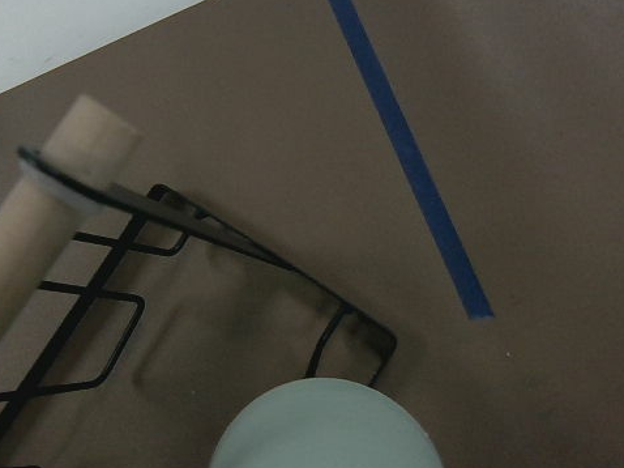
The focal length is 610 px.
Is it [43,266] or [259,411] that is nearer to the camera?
[43,266]

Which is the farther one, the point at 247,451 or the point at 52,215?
the point at 247,451

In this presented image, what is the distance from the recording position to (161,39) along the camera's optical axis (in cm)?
30.8

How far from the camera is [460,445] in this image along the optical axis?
26.1 cm

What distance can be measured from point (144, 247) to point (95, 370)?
0.204 ft

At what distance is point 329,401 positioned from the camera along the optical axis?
0.537ft

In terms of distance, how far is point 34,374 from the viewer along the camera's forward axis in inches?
11.32

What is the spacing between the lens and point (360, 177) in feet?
0.93

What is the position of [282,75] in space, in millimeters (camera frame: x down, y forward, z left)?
(-78, 296, 14)

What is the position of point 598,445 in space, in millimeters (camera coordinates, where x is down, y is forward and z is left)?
(84, 254, -114)

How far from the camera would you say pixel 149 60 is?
12.11 inches

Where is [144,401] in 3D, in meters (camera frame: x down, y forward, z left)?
(0.078, 0.281, 0.078)

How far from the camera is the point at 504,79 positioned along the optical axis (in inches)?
11.01

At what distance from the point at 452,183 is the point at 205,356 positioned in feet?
0.45

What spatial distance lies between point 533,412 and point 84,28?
38.7 centimetres

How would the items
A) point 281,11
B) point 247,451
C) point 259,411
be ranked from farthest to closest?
point 281,11
point 259,411
point 247,451

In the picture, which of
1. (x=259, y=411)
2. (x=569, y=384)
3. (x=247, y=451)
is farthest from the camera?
(x=569, y=384)

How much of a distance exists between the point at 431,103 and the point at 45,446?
0.24m

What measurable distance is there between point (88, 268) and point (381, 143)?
0.16 metres

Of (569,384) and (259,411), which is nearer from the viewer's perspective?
(259,411)

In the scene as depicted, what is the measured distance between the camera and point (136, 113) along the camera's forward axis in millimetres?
304

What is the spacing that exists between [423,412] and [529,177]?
11.2 centimetres

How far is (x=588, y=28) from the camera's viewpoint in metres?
0.28
